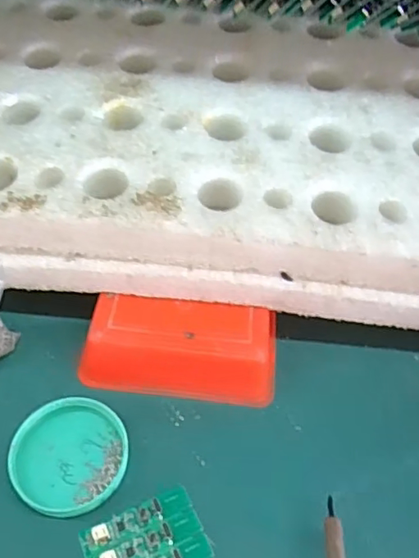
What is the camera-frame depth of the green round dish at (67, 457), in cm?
32.4
